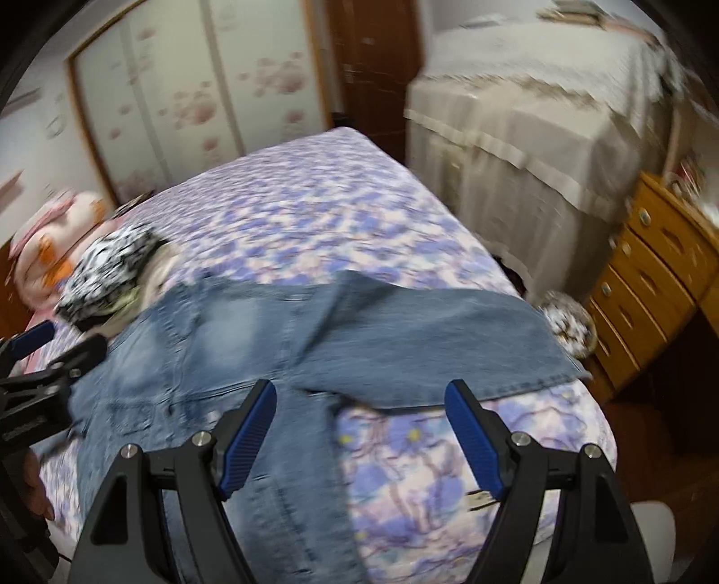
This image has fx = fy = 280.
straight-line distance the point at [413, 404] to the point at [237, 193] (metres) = 0.91
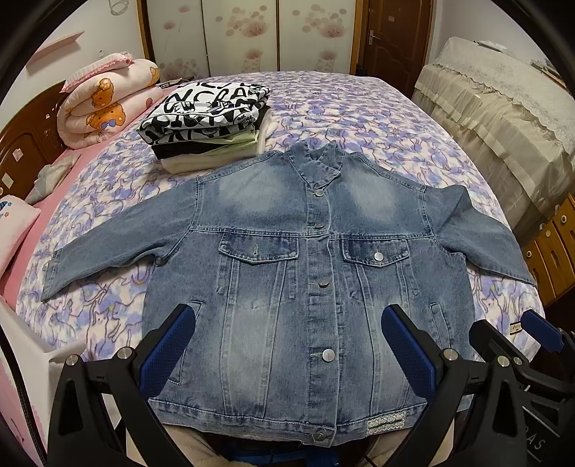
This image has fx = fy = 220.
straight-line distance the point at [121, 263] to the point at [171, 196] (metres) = 0.19
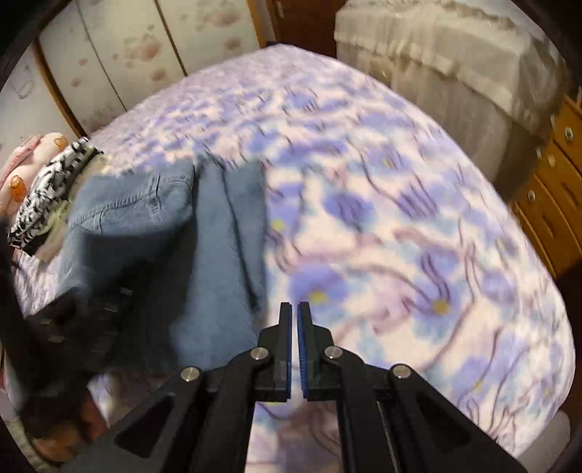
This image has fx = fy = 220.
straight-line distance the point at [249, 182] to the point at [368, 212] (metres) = 0.13
